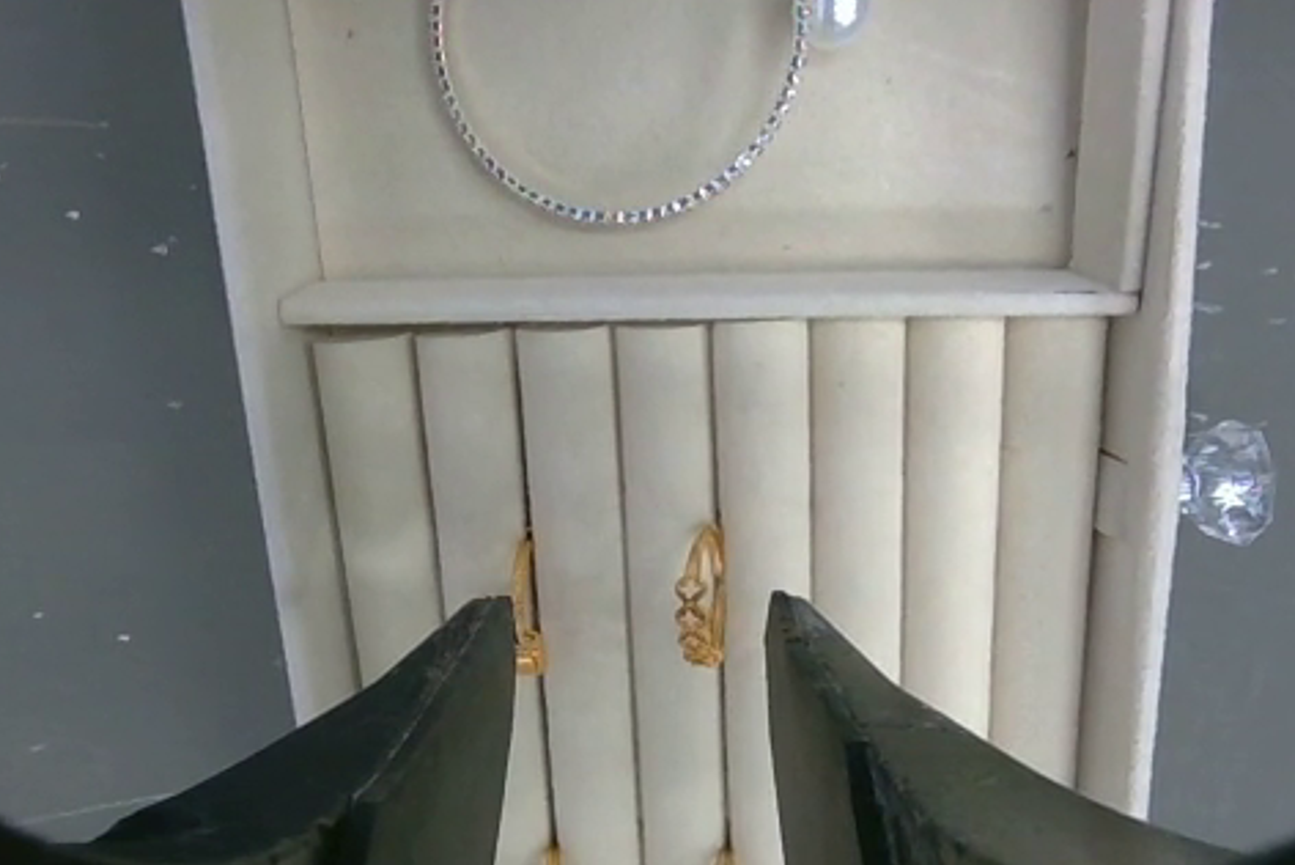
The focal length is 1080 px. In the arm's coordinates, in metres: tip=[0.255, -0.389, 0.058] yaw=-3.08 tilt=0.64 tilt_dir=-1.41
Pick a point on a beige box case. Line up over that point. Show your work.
Beige box case: at (898, 363)
Where the gripper would land: (650, 566)
Gap right in the picture ≈ 0.038 m
Gap up in the picture ≈ 0.034 m
Picture right, in the arm's axes = (cos(yaw), sin(yaw)) = (cos(-3.08), sin(-3.08)) = (-0.998, -0.062)
Picture up, in the arm's axes = (-sin(yaw), cos(yaw)) = (0.062, -0.998)
Move = gap right × picture right + gap up × picture up = 0.038 × (-0.998, -0.062) + 0.034 × (0.062, -0.998) = (-0.036, -0.036) m
Target = tip + move = (0.255, -0.389) + (-0.036, -0.036) = (0.219, -0.425) m
Length of the move = √((-0.036)² + (-0.036)²) = 0.051 m
Lined up already (within 0.02 m)? 0.051 ≥ 0.02, so no
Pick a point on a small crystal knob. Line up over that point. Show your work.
Small crystal knob: at (1227, 465)
Where the gripper would land: (650, 566)
Gap right in the picture ≈ 0.093 m
Gap up in the picture ≈ 0.016 m
Picture right, in the arm's axes = (cos(yaw), sin(yaw)) = (cos(-3.08), sin(-3.08)) = (-0.998, -0.062)
Picture up, in the arm's axes = (-sin(yaw), cos(yaw)) = (0.062, -0.998)
Move = gap right × picture right + gap up × picture up = 0.093 × (-0.998, -0.062) + 0.016 × (0.062, -0.998) = (-0.092, -0.022) m
Target = tip + move = (0.255, -0.389) + (-0.092, -0.022) = (0.163, -0.411) m
Length of the move = √((-0.092)² + (-0.022)²) = 0.095 m
Lined up already (within 0.02 m)? 0.095 ≥ 0.02, so no
